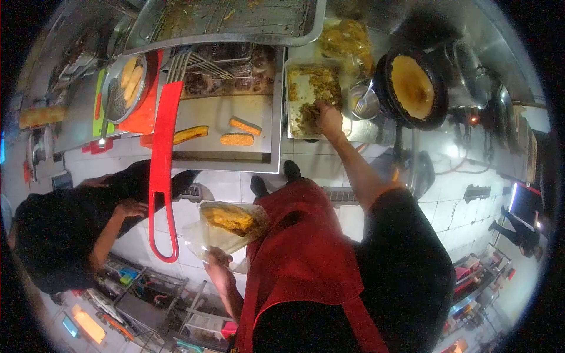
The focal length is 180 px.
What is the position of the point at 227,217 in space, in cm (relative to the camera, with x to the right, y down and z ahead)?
(-14.5, 11.5, 49.3)

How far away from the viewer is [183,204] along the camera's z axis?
142.9 centimetres

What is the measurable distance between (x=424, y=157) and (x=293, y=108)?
0.898 m

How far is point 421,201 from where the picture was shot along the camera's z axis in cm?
146.5

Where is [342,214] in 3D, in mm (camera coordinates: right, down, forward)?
(530, 304, 1424)

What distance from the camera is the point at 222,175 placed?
57.20 inches

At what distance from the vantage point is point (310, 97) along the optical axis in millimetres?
640

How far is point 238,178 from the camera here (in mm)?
1415

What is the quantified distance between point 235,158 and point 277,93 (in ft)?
0.783

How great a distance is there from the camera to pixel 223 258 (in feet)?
1.410

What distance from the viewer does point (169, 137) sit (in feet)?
0.573

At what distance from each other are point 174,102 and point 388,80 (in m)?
0.629

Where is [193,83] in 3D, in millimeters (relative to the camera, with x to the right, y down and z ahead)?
(-302, -331, 528)

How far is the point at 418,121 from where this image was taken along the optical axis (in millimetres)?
499

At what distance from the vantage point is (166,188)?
0.174m
